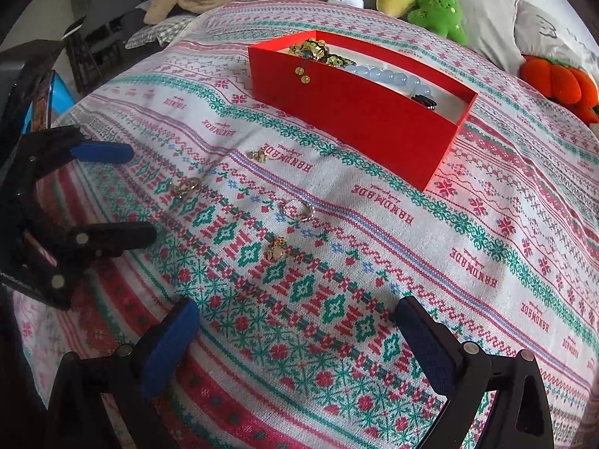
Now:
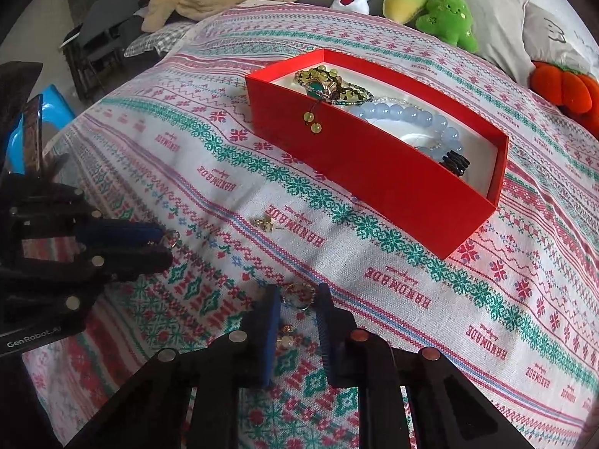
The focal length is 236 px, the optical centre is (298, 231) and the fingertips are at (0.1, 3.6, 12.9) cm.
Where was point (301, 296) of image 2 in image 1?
[292, 212]
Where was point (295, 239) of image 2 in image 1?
[286, 167]
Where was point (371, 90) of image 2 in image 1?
[355, 60]
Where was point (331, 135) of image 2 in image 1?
[318, 85]
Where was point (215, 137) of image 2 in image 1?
[219, 99]
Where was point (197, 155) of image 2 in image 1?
[203, 112]
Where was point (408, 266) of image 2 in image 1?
[390, 188]
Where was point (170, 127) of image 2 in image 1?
[178, 92]
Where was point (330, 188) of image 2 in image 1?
[317, 133]
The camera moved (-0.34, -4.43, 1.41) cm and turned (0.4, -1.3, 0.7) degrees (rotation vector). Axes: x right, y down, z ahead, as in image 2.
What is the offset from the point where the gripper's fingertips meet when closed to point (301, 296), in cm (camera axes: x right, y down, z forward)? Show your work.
In image 1: (292, 212)
Lens distortion: small
With the camera's turn undone = (292, 212) rotated by (-0.4, 1.3, -0.7) degrees = (297, 214)
Parallax in y = 214 − 296 = -82 px
Pixels from centre = 214 − 231 = -17 px
Depth = (focal length × move down − pixels from centre × move ahead) / parallax = (236 × (-4.43) − (-17) × 1.41) / (-82) = (-1045.48 − (-23.97)) / (-82) = -1021.51 / (-82) = 12.5 cm
Right of the camera = (x − centre x) × depth / focal length = (301 − 298) × 12.5 / 236 = 0.2 cm
Down from the camera = (y − centre y) × depth / focal length = (296 − 231) × 12.5 / 236 = 3.4 cm
From the fingertips = (right, down, depth) − fingertips = (0.2, 3.4, 12.5) − (0.1, 3.6, 12.9) = (0.1, -0.2, -0.4) cm
Would closing now pinch that exact spot? yes
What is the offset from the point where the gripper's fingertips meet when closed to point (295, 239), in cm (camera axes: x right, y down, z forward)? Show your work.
In image 1: (286, 167)
Lens distortion: small
With the camera's turn undone = (286, 167) rotated by (-0.4, 1.3, -0.7) degrees = (291, 169)
Parallax in y = 169 − 239 = -70 px
Pixels from centre = 169 − 231 = -62 px
Depth = (focal length × move down − pixels from centre × move ahead) / parallax = (236 × (-4.43) − (-62) × 1.41) / (-70) = (-1045.48 − (-87.42)) / (-70) = -958.06 / (-70) = 13.7 cm
Right of the camera = (x − centre x) × depth / focal length = (295 − 298) × 13.7 / 236 = -0.2 cm
Down from the camera = (y − centre y) × depth / focal length = (239 − 231) × 13.7 / 236 = 0.5 cm
From the fingertips = (right, down, depth) − fingertips = (-0.2, 0.5, 13.7) − (0.1, 3.6, 12.9) = (-0.3, -3.1, 0.8) cm
Would closing now pinch that exact spot? no
